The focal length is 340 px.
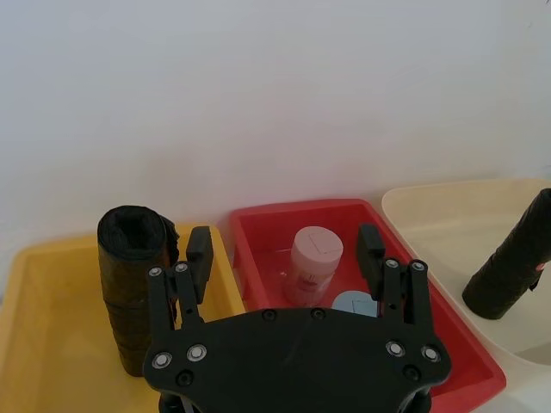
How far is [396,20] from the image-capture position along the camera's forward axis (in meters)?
0.32

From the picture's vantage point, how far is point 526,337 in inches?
16.58

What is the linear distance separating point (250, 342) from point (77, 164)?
244 millimetres

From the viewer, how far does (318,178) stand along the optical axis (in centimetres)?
41.1

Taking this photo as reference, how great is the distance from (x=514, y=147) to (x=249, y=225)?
454 mm

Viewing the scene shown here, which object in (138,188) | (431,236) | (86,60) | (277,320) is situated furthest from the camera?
(431,236)

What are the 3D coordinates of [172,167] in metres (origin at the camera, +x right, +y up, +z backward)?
(-0.095, 0.038, -0.317)

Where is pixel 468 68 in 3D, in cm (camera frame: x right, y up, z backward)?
(22.8, 16.3, -39.3)

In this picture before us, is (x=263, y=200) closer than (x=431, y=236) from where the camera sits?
Yes

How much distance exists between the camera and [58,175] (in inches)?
11.09

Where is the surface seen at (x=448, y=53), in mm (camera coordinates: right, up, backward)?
(191, 169, -368)

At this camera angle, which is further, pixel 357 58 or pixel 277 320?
pixel 357 58

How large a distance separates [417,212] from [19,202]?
483 millimetres

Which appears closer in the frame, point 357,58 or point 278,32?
point 278,32

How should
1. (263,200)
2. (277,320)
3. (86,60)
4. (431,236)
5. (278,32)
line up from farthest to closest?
1. (431,236)
2. (263,200)
3. (278,32)
4. (86,60)
5. (277,320)

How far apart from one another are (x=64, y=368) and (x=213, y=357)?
263mm

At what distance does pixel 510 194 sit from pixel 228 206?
49.4 centimetres

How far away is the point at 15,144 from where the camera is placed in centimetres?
25.4

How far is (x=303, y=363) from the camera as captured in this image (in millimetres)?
106

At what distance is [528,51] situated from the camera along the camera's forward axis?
41.3cm

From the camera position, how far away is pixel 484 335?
30.8 centimetres

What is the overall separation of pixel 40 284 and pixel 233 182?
0.21m

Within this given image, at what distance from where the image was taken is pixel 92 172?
0.29 meters
